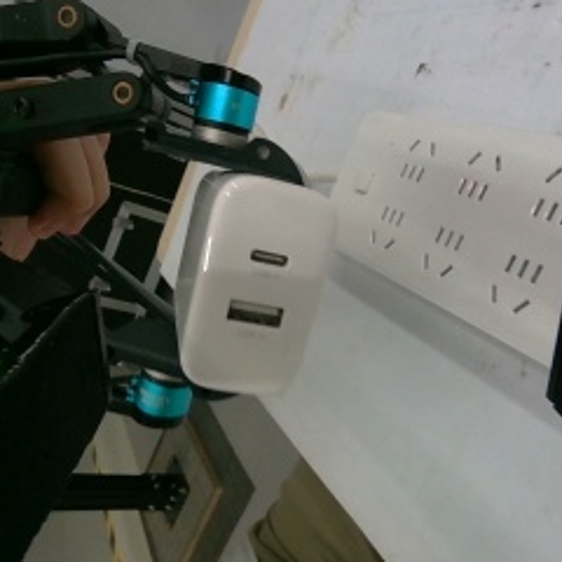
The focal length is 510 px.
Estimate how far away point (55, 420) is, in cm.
7.7
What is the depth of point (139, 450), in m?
2.379
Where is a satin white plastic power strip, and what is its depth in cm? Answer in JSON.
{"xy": [528, 221], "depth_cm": 21.1}
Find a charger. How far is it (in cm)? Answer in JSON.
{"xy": [251, 282], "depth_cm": 10.8}
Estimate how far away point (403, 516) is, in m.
0.259
